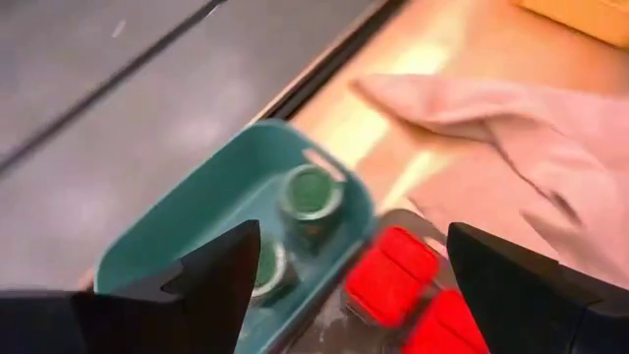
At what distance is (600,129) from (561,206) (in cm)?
11.7

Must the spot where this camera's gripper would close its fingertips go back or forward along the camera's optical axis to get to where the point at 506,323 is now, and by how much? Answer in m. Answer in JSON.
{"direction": "back", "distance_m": 0.033}

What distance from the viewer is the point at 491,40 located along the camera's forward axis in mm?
422

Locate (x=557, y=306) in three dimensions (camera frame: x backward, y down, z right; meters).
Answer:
(-0.062, 0.025, 0.047)

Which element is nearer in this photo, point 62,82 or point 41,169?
point 41,169

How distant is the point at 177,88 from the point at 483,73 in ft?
3.942

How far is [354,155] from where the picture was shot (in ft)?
1.165

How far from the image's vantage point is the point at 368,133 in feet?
1.203

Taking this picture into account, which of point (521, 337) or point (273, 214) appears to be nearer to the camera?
point (521, 337)

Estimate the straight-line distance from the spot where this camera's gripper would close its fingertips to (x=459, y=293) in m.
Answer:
0.150

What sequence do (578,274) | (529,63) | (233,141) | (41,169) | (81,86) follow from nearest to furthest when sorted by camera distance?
1. (578,274)
2. (233,141)
3. (529,63)
4. (41,169)
5. (81,86)

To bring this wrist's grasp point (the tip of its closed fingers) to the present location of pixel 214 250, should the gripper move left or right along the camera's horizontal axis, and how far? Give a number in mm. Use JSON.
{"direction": "left", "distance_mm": 36}

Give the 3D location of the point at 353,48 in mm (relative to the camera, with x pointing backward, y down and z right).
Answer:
(-416, -172, 47)

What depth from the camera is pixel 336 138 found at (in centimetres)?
36.5

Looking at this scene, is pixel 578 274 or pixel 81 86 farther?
pixel 81 86

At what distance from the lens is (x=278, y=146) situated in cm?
30.7

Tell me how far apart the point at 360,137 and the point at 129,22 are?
1673 mm

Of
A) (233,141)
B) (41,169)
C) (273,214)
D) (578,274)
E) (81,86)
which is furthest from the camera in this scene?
(81,86)

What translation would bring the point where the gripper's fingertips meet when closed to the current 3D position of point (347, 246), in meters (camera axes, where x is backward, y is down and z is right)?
(-0.188, 0.043, 0.018)

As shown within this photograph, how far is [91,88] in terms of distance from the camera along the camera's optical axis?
1.375 meters

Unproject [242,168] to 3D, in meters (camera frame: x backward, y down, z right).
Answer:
(-0.310, -0.011, -0.073)

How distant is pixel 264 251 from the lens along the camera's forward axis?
23.8 centimetres

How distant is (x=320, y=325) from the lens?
28.9 centimetres

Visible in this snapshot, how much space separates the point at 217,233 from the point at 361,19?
1.117 ft

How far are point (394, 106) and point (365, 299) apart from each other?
0.225 metres

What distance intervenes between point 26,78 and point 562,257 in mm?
1986

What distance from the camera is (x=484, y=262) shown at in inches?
3.32
